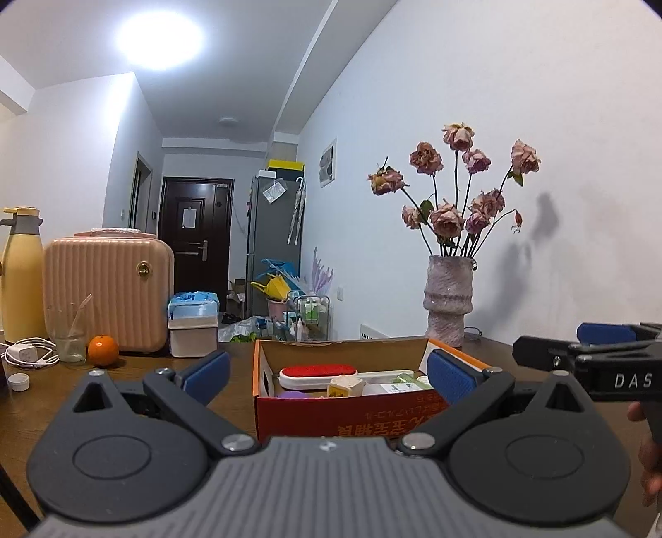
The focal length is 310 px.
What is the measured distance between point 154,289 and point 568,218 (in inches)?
37.86

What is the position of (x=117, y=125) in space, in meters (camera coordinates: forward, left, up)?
(2.128, 1.989, 1.410)

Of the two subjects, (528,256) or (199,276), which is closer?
(528,256)

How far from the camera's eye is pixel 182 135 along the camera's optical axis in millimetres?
3971

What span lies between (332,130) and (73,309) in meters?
2.46

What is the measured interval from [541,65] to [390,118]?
100.2cm

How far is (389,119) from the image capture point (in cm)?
152.1

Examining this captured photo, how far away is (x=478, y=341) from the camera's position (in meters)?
0.82

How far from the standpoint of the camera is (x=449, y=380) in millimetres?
116

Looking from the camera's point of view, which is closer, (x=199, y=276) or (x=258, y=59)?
(x=258, y=59)

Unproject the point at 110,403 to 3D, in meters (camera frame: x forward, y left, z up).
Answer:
(0.065, 0.062, -0.036)

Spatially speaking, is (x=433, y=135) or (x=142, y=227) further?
(x=142, y=227)

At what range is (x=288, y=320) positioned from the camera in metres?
2.52

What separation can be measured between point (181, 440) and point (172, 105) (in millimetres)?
4101

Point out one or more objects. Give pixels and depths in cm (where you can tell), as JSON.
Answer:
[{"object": "glass", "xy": [68, 330]}, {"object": "red lid", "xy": [316, 372], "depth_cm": 48.3}, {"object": "pink suitcase", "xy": [107, 289], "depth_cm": 49.4}, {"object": "small yellowish block", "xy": [345, 384], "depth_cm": 43.1}, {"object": "yellow flask", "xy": [21, 273]}, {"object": "brown table", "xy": [231, 372]}]

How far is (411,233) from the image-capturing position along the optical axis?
134.6cm

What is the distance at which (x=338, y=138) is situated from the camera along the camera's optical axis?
230.3 centimetres

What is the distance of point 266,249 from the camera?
3184mm
